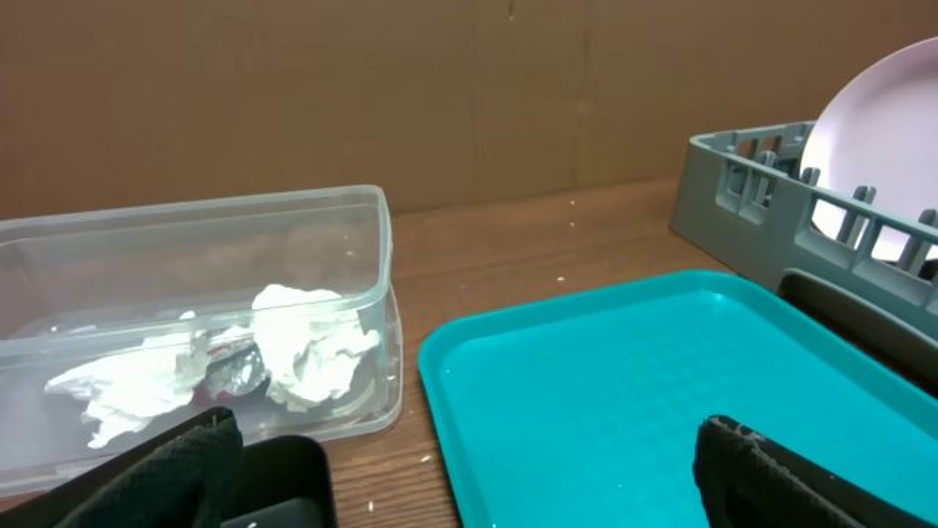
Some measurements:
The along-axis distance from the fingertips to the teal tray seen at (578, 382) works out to 197 mm.
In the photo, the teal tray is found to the right of the gripper.
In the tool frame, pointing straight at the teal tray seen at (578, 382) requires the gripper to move down.
